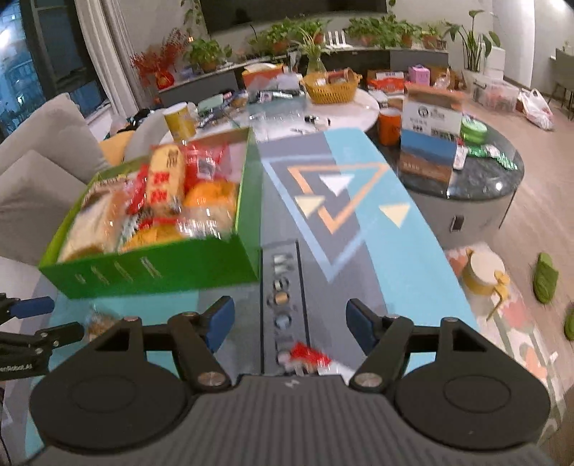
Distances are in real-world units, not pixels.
Prompt: I'm wondering how far the spot at pixel (x=480, y=356) is from the spot at pixel (x=258, y=270).
Response: distance from the spot at pixel (x=258, y=270) to the spot at pixel (x=480, y=356) is roughly 20.4 centimetres

Prompt: Camera distance of the spot at pixel (x=240, y=156)?
Response: The depth of the spot at pixel (x=240, y=156) is 35.5 centimetres.

Prompt: closer to camera: the spot at pixel (x=276, y=29) or the spot at pixel (x=175, y=229)?
Response: Between the spot at pixel (x=276, y=29) and the spot at pixel (x=175, y=229), the one that comes first in depth is the spot at pixel (x=175, y=229).

Prompt: Could you estimate how far the spot at pixel (x=95, y=221) is from the camera?
Response: The distance from the camera to the spot at pixel (x=95, y=221) comes out to 23.3 centimetres.

